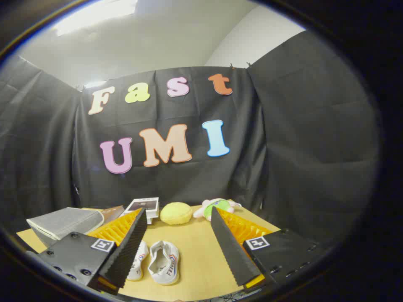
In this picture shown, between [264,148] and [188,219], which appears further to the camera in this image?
[264,148]

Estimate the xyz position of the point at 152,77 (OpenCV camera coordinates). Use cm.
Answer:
(-43.6, -81.5, 107.3)

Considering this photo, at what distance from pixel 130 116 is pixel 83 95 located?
746 millimetres

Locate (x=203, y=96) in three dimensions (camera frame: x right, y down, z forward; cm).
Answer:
(3.2, -52.7, 109.5)

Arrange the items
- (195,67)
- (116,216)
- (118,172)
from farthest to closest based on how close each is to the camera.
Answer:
(195,67), (118,172), (116,216)

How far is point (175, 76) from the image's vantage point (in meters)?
1.10

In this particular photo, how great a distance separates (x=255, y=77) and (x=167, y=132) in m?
1.03

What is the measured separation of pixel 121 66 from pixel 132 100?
0.64m

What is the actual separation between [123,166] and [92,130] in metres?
0.51

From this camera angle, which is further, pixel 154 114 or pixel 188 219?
pixel 154 114

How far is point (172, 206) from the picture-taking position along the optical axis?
608 millimetres

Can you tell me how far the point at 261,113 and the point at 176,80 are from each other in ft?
2.69

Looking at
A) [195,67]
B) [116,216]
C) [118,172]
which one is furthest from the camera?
[195,67]

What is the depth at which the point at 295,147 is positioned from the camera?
79.7cm

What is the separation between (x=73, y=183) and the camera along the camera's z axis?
77.7 cm

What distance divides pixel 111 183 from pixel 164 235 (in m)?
0.72

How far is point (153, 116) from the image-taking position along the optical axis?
3.359ft

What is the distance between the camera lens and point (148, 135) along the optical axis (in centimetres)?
100.1

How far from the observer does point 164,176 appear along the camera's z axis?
98.8 cm

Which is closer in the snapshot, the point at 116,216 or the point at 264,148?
the point at 116,216

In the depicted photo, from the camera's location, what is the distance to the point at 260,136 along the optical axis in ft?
3.39

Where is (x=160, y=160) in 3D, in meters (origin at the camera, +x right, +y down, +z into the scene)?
(-0.309, 0.084, 0.997)

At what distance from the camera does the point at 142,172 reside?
96.6 centimetres
